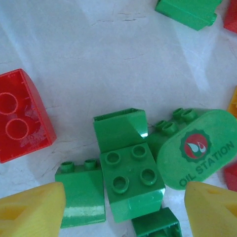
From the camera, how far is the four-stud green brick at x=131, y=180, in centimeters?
10.7 centimeters

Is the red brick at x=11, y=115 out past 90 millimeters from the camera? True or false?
true

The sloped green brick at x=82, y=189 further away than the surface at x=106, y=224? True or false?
false

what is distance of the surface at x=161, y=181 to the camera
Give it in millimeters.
105 millimeters

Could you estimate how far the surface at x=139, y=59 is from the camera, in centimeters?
14.4 centimeters

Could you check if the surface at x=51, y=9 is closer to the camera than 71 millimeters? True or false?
false

